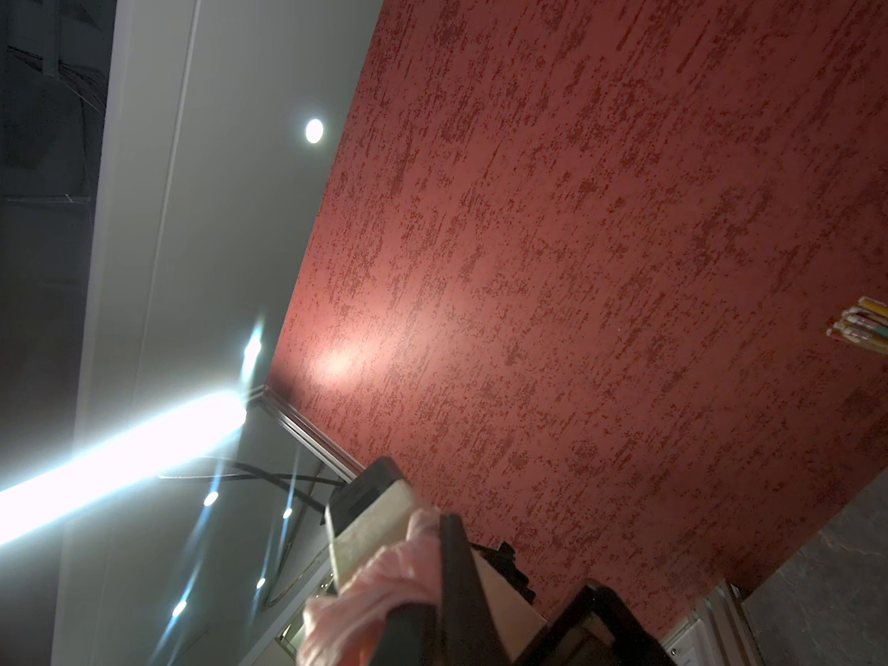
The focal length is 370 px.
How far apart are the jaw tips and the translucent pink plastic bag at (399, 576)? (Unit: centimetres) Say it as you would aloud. Two centimetres.
